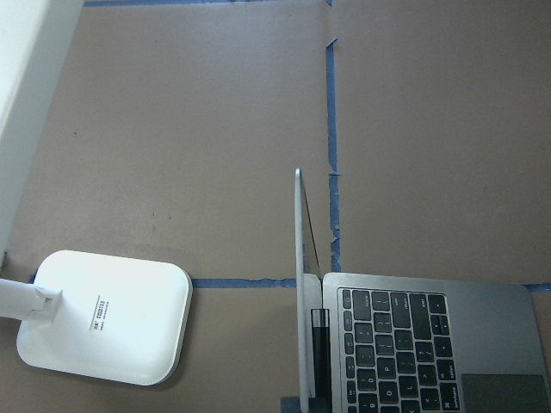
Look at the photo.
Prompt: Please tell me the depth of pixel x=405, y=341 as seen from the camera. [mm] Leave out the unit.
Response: 386

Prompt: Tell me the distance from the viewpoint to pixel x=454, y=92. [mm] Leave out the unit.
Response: 482

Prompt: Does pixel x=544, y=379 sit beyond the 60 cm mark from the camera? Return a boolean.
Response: False

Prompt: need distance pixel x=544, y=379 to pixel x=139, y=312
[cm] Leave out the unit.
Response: 39.3

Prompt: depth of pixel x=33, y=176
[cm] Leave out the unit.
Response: 49.3

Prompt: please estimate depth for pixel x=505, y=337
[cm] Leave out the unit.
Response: 38.5

